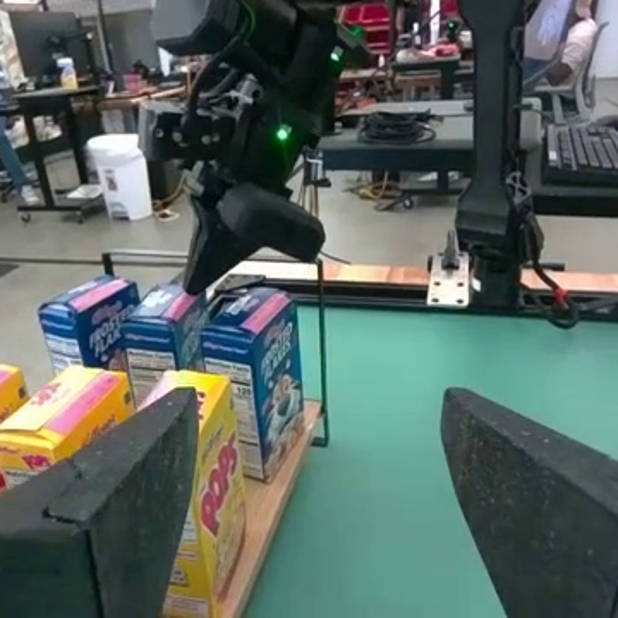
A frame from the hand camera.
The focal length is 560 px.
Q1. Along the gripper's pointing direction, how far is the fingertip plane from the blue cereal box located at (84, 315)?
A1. about 29.5 cm

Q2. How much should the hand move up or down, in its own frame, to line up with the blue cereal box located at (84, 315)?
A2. down by 8.7 cm

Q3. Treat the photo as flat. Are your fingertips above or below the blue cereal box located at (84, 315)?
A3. below

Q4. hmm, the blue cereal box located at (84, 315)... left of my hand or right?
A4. left

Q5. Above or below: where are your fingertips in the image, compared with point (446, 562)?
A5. above

